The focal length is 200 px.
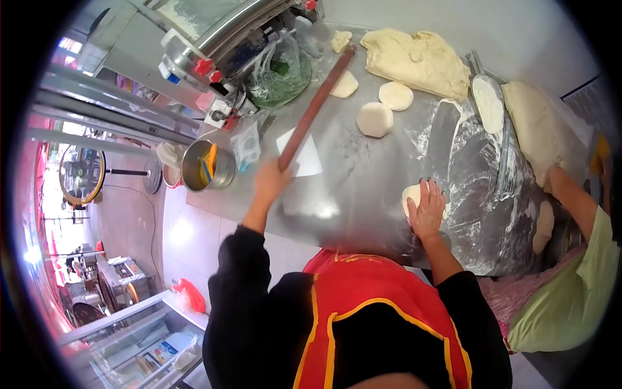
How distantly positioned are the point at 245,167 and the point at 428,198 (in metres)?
0.52

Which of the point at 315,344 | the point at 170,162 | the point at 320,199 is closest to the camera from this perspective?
the point at 315,344

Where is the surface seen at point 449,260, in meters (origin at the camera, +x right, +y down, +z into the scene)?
(0.290, 0.146, 0.375)

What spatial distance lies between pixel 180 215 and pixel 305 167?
5.215 feet

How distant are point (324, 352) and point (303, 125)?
44.0cm

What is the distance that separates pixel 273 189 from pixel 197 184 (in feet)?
0.94

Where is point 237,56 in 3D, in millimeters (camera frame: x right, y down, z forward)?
(-250, -411, 432)

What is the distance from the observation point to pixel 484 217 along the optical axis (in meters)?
0.48

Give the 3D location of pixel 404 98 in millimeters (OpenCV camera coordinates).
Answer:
(232, -280, 483)

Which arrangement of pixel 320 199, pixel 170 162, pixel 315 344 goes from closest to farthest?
1. pixel 315 344
2. pixel 320 199
3. pixel 170 162

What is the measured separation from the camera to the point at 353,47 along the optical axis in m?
0.42

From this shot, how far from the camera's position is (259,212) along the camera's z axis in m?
0.39

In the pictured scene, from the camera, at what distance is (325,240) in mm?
555

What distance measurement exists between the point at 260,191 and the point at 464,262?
0.62 meters

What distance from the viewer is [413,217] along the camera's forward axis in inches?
18.67

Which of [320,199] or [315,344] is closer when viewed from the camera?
[315,344]

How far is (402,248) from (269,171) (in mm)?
409

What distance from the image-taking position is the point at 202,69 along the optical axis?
10.42 inches

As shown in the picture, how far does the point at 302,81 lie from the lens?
500 millimetres

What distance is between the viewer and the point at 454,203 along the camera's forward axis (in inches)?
19.41

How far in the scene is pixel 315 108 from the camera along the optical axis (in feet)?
1.47

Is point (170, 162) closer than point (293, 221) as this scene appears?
No
